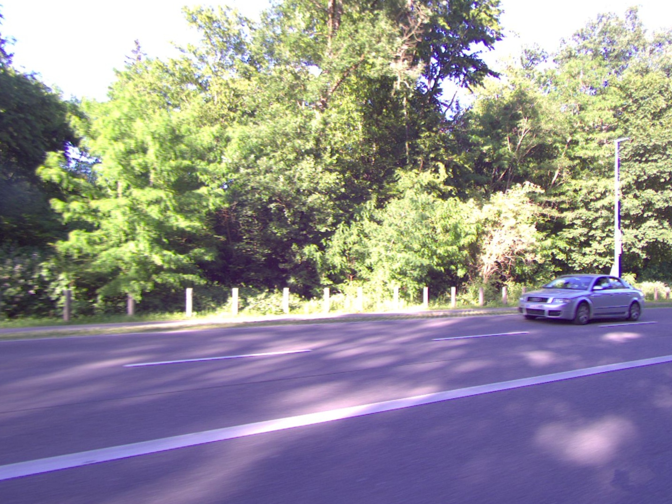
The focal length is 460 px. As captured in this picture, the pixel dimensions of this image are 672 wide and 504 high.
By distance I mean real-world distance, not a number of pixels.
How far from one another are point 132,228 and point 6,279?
3.52m

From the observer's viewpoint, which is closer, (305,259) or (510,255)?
(305,259)

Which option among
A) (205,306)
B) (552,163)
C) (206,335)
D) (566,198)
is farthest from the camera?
(566,198)

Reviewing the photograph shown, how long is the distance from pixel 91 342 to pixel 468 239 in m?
20.1

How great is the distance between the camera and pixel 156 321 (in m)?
11.3

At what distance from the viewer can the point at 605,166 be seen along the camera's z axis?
2857 cm

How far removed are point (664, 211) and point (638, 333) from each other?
24723mm

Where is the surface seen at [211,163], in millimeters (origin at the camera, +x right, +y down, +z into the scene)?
(-5305, -3589, 19484)

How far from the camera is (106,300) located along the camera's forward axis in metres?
13.6

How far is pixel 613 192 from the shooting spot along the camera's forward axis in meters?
25.7

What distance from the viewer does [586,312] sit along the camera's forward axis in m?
13.4

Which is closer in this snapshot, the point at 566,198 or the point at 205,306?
the point at 205,306

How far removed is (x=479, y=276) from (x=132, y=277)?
1744 cm

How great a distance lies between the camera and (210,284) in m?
17.8

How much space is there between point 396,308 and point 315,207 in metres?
6.90

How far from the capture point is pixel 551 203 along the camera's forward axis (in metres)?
31.7

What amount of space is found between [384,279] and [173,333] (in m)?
13.3

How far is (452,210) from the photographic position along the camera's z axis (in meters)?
22.7

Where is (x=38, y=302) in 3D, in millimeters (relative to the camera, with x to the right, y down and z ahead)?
(-8488, 1372, 12761)

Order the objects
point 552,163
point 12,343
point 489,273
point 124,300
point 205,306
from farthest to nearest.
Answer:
point 552,163, point 489,273, point 205,306, point 124,300, point 12,343

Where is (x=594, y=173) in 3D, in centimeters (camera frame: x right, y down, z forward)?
(1573, -461, 2892)

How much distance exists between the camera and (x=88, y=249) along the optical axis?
1501cm

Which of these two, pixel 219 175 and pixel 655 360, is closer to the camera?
pixel 655 360
